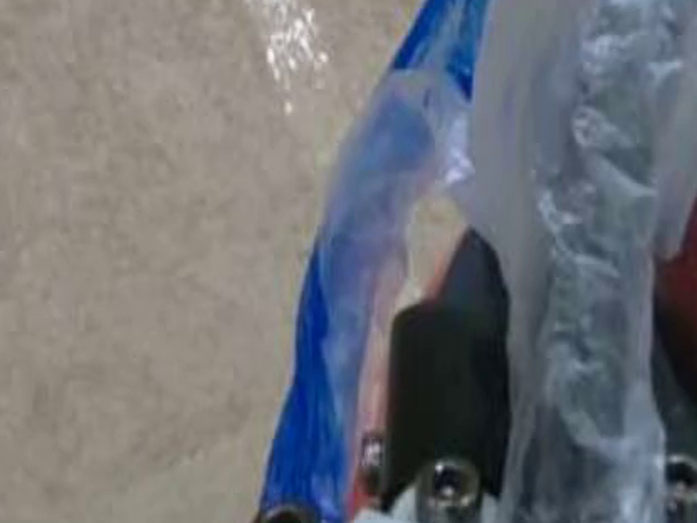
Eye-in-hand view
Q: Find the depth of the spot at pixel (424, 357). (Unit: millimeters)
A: 116 mm.
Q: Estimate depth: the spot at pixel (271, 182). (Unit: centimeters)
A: 51.5 cm.
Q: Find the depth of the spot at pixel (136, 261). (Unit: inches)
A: 19.0 in.
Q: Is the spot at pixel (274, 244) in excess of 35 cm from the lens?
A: Yep.
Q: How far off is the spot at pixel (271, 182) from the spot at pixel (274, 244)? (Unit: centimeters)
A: 3.2 cm.
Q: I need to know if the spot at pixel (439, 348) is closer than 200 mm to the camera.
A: Yep.
